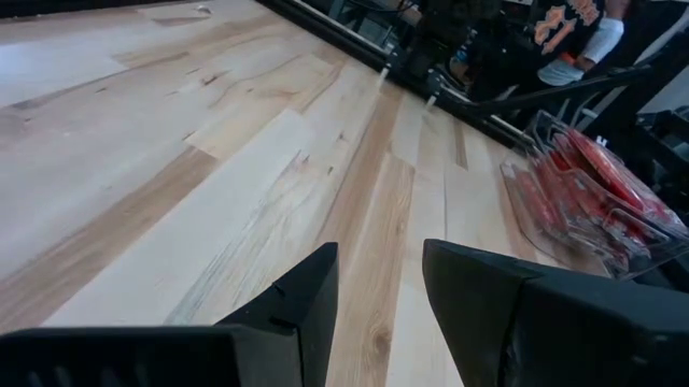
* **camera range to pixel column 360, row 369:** 22.3 centimeters
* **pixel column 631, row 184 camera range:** 44.2 centimeters
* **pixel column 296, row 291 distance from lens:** 7.1 centimeters
